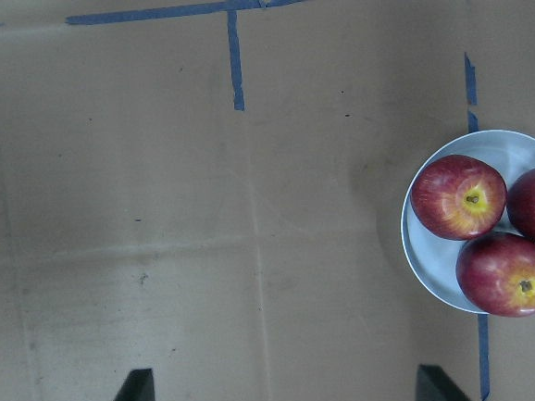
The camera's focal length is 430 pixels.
The lateral offset of the plate at [511, 152] from the gripper fingertips is 247 millimeters right.
Seen from the wrist camera, the apple at [459, 192] is offset from the fingertips by 168 millimeters right.
Along the gripper's pointing direction, the plate at [511, 152] lies ahead of the fingertips by 284 millimeters.
Along where the gripper points, the separation between its tips and the apple at [459, 192] is 223 millimeters.
